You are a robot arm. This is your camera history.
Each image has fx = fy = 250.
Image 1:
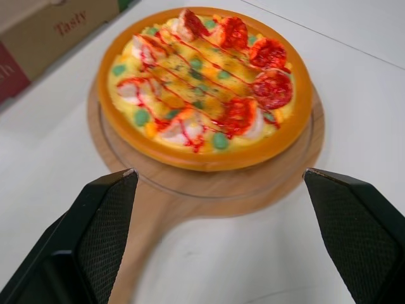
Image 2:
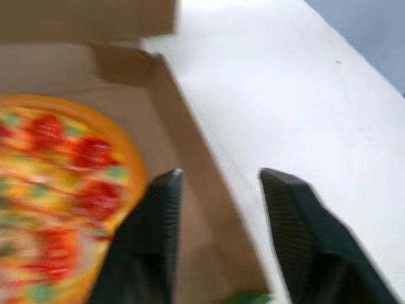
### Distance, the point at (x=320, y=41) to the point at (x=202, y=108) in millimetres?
The real-world distance between the point at (x=320, y=41) and the point at (x=202, y=108) is approximately 307 mm.

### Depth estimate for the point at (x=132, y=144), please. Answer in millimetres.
The point at (x=132, y=144) is at a depth of 208 mm.

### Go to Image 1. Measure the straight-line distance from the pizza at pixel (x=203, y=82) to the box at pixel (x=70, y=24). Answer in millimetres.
The Euclidean distance from the pizza at pixel (x=203, y=82) to the box at pixel (x=70, y=24) measures 150 mm.

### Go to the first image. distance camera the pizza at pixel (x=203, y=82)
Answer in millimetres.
From where the picture was taken, the pizza at pixel (x=203, y=82) is about 189 mm away.

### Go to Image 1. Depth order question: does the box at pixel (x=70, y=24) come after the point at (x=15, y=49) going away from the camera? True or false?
True

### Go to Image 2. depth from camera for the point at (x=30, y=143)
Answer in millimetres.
Along the camera's viewing axis, the point at (x=30, y=143) is 179 mm out.

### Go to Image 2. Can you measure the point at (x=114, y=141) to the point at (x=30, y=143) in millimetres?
The point at (x=114, y=141) and the point at (x=30, y=143) sit about 58 mm from each other.

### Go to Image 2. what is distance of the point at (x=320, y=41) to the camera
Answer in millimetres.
Relative to the camera, the point at (x=320, y=41) sits at a depth of 441 mm.

